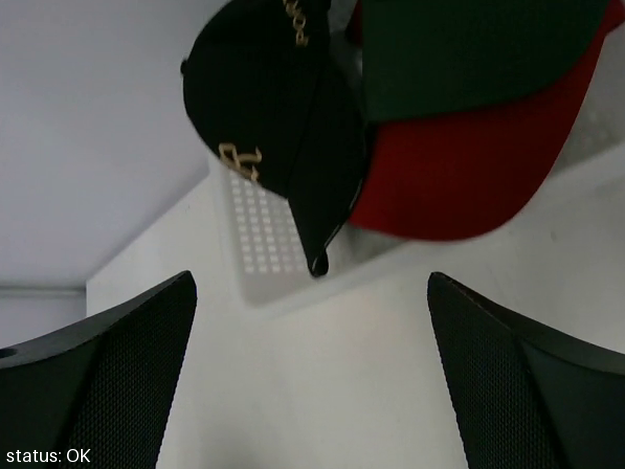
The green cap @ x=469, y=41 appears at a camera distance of 8.9 inches.
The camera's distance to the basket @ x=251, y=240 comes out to 15.8 inches.
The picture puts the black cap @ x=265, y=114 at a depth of 12.3 inches.
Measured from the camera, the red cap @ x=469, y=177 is 8.7 inches away.
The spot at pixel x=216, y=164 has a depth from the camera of 16.7 inches.
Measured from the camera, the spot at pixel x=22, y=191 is 21.1 inches away.
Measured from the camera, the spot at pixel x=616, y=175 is 7.8 inches away.
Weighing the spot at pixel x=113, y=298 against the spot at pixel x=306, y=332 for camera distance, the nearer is the spot at pixel x=306, y=332.
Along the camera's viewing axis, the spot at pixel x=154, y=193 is 23.7 inches out.
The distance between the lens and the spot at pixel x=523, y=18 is 8.3 inches.
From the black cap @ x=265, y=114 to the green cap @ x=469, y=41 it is 6.0 inches.
